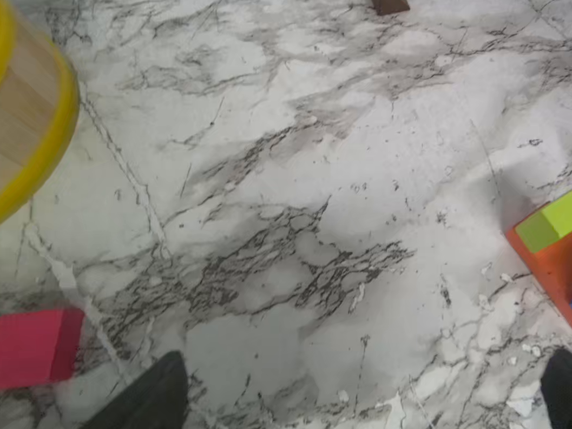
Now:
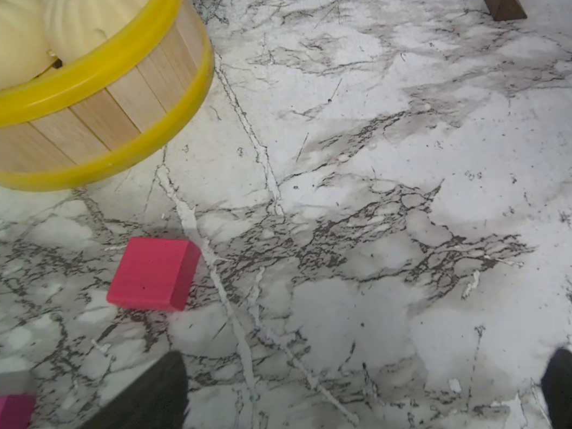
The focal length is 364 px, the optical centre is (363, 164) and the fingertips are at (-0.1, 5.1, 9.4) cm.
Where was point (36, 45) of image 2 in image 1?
out of view
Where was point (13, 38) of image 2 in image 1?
out of view
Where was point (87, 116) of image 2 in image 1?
out of view
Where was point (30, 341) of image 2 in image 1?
out of view
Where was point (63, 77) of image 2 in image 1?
out of view
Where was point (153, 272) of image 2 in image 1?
[27, 348]
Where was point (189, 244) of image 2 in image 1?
[67, 309]
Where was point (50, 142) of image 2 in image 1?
out of view
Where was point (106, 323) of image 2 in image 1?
out of view
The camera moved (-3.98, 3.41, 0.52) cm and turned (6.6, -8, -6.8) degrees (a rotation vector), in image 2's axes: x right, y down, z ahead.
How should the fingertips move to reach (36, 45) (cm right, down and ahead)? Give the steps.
Match in image 1: out of view, so can't triangulate
Depth ≈ 21.1 cm
Right of the camera ≈ -19.1 cm
Down from the camera ≈ -6.5 cm
From the fingertips = (right, down, depth) - fingertips = (-19.1, -6.5, 21.1) - (-0.1, 5.1, 9.4) = (-19.0, -11.6, 11.7) cm
If I closed now, would that point be between the fingertips? no
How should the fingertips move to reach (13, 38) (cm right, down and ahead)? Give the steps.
Match in image 1: out of view, so can't triangulate
Depth ≈ 20.3 cm
Right of the camera ≈ -19.6 cm
Down from the camera ≈ -6.6 cm
From the fingertips = (right, down, depth) - fingertips = (-19.6, -6.6, 20.3) - (-0.1, 5.1, 9.4) = (-19.5, -11.7, 10.9) cm
If I closed now, would that point be between the fingertips? no
